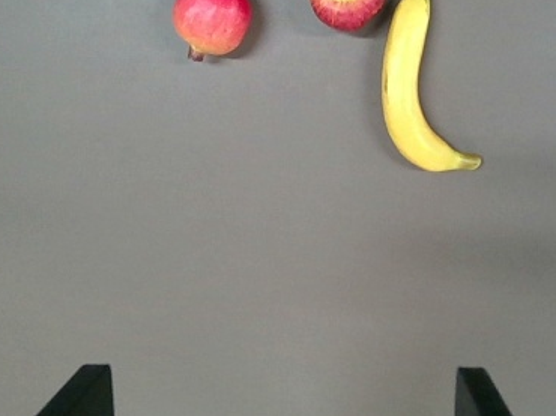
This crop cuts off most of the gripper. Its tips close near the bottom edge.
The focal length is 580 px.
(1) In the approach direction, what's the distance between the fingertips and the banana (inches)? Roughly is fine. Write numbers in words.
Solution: Sixteen inches.
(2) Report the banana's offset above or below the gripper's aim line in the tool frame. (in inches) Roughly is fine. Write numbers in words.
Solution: Four inches up.
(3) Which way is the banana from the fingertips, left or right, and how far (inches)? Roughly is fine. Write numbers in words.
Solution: Four inches to the right.
